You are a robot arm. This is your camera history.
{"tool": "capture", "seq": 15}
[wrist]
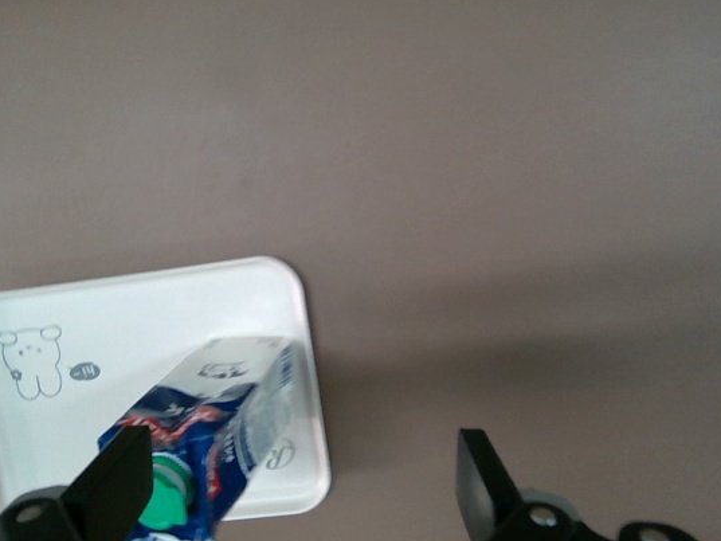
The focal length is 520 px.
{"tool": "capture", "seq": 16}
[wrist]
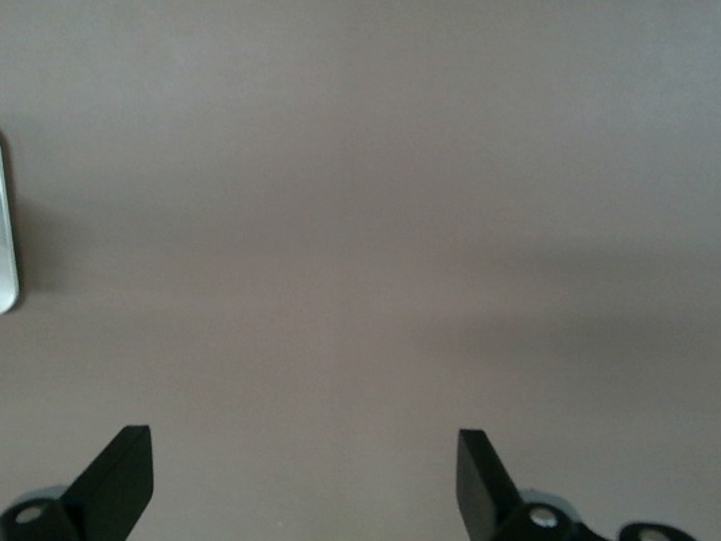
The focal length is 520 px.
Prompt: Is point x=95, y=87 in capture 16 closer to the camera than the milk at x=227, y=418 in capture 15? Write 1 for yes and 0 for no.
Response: 0

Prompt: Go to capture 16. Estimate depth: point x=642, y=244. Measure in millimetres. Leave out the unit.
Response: 553

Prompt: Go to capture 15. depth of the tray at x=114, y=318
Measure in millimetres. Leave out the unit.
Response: 442

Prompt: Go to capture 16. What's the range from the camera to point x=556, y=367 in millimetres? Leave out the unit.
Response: 590

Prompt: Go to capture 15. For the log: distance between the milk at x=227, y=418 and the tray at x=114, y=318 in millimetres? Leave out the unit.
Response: 209

